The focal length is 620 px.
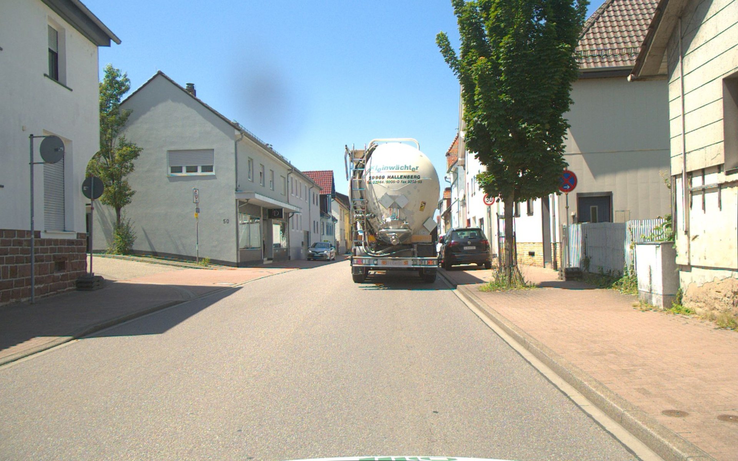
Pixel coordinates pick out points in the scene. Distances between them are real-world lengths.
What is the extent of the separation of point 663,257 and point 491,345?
391 cm

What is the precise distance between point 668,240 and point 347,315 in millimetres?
5500

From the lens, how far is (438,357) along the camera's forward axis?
7.49m

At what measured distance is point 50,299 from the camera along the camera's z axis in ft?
48.4

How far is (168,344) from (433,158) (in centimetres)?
965

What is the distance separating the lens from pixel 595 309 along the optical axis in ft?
34.2

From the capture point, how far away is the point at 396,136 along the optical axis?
1679 cm

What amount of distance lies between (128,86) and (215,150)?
5093 mm

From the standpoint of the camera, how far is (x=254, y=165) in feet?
118

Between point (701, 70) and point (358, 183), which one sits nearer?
point (701, 70)

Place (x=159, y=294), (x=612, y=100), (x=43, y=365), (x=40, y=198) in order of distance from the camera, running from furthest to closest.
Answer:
(x=612, y=100) → (x=159, y=294) → (x=40, y=198) → (x=43, y=365)

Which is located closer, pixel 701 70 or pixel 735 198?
pixel 735 198

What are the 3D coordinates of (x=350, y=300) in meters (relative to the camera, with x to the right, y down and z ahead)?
(-0.52, 1.53, 13.46)

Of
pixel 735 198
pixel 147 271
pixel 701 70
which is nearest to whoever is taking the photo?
pixel 735 198

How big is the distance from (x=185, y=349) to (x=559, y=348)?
4.93 m

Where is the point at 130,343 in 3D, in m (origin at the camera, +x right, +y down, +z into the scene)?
(-3.60, 1.64, 9.14)

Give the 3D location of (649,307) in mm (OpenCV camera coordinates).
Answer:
(4486, 1255, 10150)

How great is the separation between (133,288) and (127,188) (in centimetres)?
1382

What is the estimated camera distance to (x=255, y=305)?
13451mm

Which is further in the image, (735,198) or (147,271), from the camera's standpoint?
(147,271)

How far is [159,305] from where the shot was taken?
1355 cm

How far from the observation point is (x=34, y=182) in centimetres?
1389

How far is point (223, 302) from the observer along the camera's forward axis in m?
14.4
